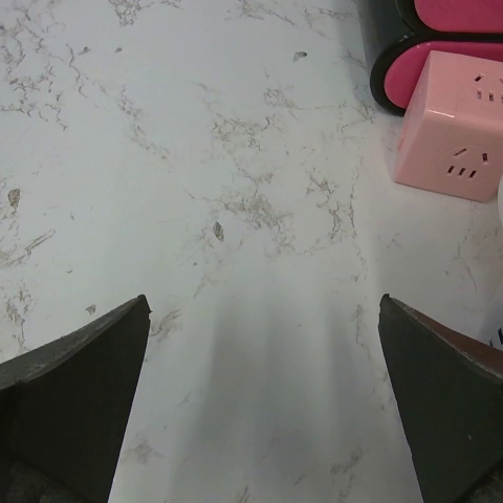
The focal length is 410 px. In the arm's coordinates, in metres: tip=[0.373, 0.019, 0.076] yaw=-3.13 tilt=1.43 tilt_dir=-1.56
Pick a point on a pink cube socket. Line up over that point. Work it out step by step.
Pink cube socket: pixel (469, 126)
Spot straight below the gripper: (260, 363)
Offset right in the picture ≈ 0.107 m
Offset up in the picture ≈ 0.106 m
Picture right, in the arm's axes = (cos(yaw), sin(yaw)) = (cos(-3.13), sin(-3.13)) = (-1.000, -0.012)
Picture up, in the arm's axes = (-sin(yaw), cos(yaw)) = (0.012, -1.000)
Move = offset right * picture right + offset up * picture up = 0.107 * (-1.000, -0.012) + 0.106 * (0.012, -1.000) = (-0.106, -0.107) m
Target = tip + move = (0.373, 0.019) + (-0.106, -0.107) = (0.267, -0.088) m
Distance to move = sqrt((-0.106)^2 + (-0.107)^2) = 0.151 m
Lined up before the move (within 0.02 m)? 0.151 >= 0.02, so no
